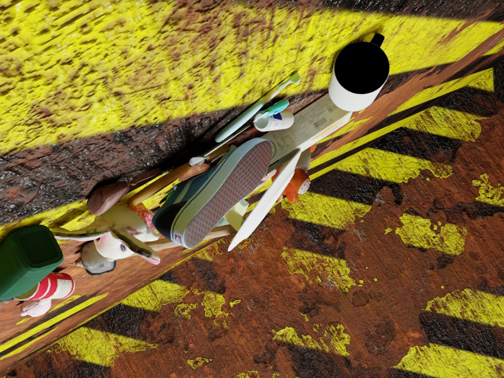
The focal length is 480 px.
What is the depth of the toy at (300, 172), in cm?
122.8
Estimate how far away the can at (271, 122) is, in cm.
77.5
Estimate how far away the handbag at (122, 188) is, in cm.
66.7
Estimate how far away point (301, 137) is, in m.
0.919
